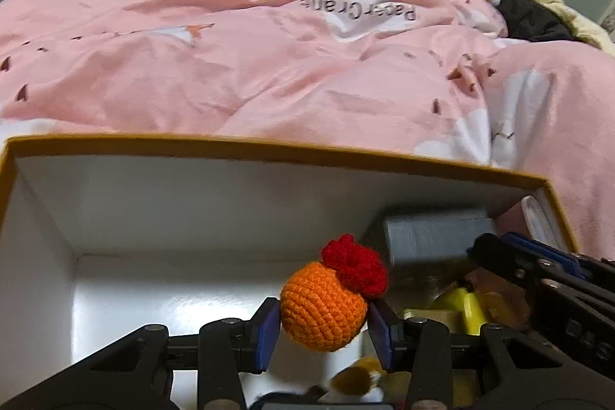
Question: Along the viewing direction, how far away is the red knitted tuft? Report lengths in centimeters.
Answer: 14.2

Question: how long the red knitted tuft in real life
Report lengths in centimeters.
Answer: 3.2

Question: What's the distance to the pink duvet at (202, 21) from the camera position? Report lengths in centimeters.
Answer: 33.1

